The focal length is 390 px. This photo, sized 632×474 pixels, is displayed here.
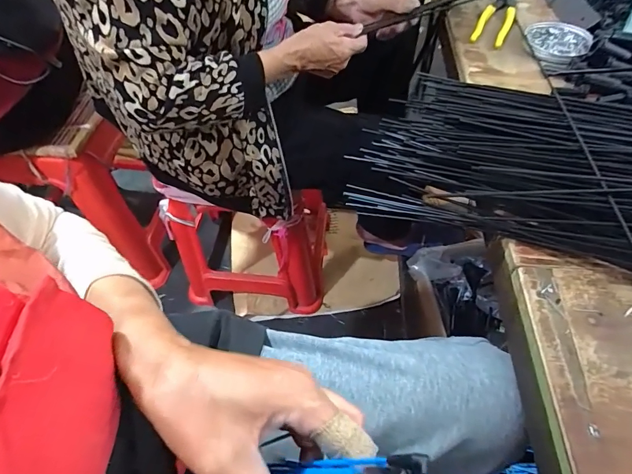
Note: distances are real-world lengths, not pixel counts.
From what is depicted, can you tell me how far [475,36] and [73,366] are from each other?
61.6 centimetres

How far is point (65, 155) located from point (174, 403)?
84.8 cm

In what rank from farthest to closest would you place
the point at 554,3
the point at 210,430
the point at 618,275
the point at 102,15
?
the point at 554,3 → the point at 102,15 → the point at 618,275 → the point at 210,430

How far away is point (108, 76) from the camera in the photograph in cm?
51.2

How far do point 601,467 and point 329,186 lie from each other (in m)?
0.559

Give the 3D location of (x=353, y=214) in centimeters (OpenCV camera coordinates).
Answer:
(12.7, -7.5, 131.7)

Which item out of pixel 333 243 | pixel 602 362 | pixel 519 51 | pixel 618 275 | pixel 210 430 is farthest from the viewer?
pixel 333 243

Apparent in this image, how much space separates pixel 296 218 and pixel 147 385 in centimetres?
67.5

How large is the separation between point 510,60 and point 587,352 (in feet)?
1.355

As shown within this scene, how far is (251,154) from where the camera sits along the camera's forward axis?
650mm

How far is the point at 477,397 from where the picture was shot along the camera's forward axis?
1.083 ft

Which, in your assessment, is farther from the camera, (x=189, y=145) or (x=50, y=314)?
(x=189, y=145)

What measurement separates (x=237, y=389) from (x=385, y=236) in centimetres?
77.4

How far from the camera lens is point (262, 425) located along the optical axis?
0.196 metres

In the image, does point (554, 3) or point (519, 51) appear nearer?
point (519, 51)

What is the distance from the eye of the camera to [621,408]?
26.8 cm

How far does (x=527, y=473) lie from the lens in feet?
2.581

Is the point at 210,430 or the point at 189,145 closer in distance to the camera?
the point at 210,430

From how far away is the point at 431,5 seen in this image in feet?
2.004

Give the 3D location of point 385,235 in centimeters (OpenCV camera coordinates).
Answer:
(16.8, -0.3, 94.0)

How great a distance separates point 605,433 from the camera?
0.260 m

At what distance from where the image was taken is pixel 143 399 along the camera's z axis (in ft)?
0.669

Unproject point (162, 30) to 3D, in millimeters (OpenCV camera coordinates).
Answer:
(-186, -249, 480)
